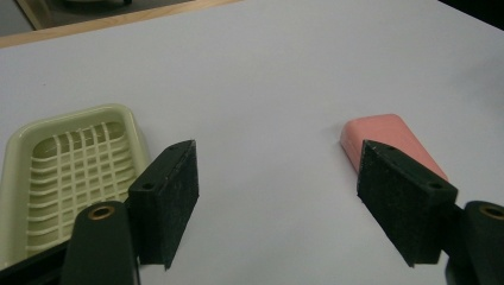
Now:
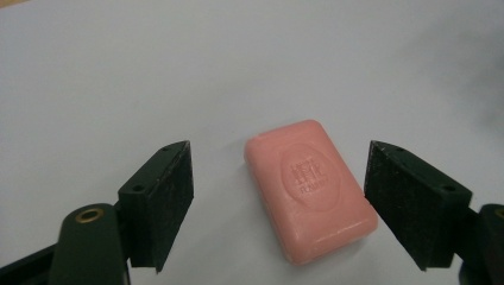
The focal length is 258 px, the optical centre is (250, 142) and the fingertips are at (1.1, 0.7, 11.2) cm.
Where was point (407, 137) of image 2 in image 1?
[463, 135]
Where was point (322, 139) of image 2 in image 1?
[403, 126]
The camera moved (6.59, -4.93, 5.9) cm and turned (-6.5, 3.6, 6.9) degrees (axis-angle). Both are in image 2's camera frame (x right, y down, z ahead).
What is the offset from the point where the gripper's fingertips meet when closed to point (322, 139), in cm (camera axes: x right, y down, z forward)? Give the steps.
In image 1: (403, 126)
Lens distortion: small
Without the rotation = (403, 126) rotated by (6.5, -3.6, -6.9) degrees = (380, 80)
Disparity in y = 80 - 139 = -59 px
Pixels from centre = 80 - 142 = -62 px
Depth = (focal length · move down - pixels from centre · move ahead) / disparity = (258 · (-4.93) - (-62) · 5.9) / (-59) = (-1271.94 - (-365.8)) / (-59) = -906.14 / (-59) = 15.4 cm
Right of the camera = (x - centre x) · depth / focal length = (322 - 250) · 15.4 / 258 = 4.3 cm
Down from the camera = (y - centre y) · depth / focal length = (139 - 142) · 15.4 / 258 = -0.2 cm
Offset = (right, down, depth) - fingertips = (4.3, -0.2, 15.4) - (1.1, 0.7, 11.2) = (3.2, -0.9, 4.2) cm
Between the fingers? no
